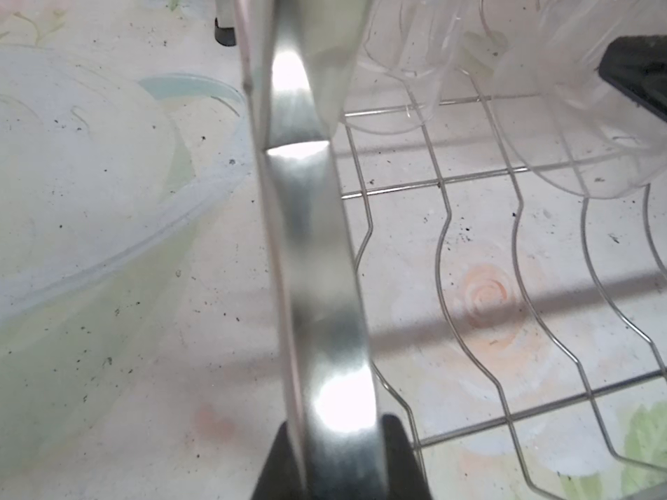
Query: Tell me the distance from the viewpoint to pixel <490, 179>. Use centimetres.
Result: Somewhere near 25.5 cm.
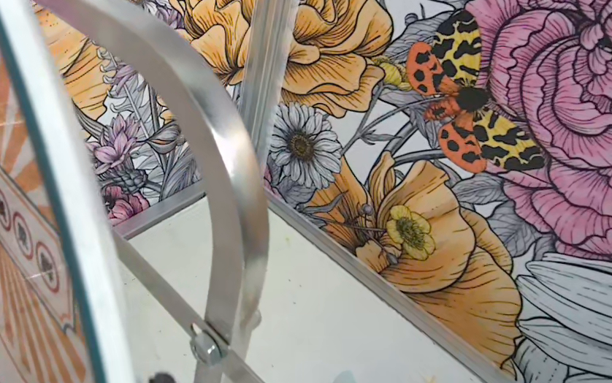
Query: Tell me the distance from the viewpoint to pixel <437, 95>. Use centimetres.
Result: Somewhere near 58.4 cm.
